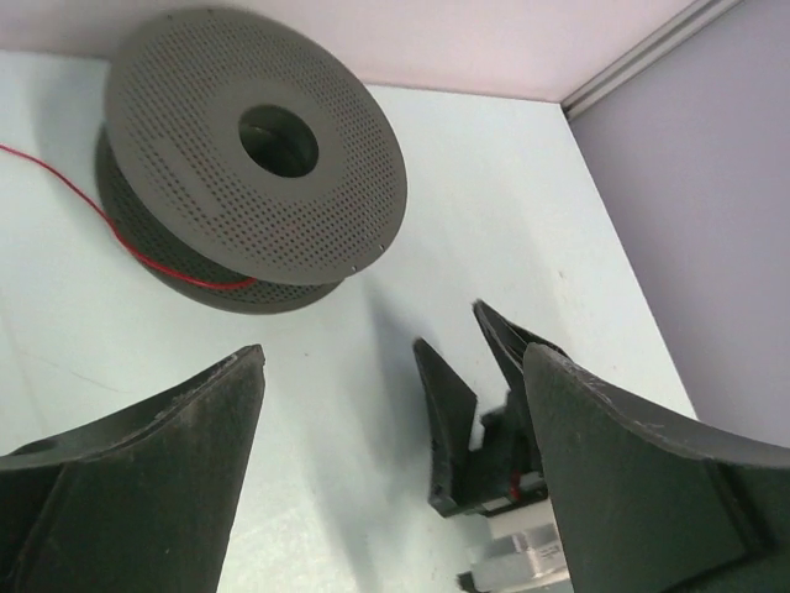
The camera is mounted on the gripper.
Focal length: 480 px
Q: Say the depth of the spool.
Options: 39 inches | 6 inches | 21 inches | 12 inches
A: 12 inches
